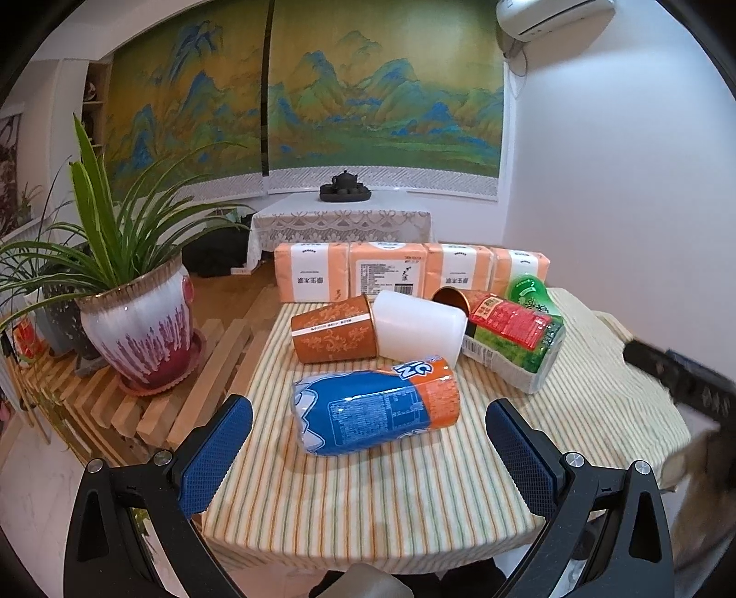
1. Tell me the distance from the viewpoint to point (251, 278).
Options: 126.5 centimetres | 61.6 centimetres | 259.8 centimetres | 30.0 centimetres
126.5 centimetres
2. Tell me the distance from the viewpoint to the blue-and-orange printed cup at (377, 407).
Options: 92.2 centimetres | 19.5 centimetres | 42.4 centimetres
19.5 centimetres
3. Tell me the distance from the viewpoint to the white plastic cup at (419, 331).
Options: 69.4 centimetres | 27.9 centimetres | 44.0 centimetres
27.9 centimetres
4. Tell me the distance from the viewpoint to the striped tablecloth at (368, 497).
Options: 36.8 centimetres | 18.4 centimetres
18.4 centimetres
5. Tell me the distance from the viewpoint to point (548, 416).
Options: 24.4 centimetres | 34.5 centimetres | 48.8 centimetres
24.4 centimetres
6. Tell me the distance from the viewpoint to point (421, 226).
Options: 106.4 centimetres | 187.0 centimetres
106.4 centimetres
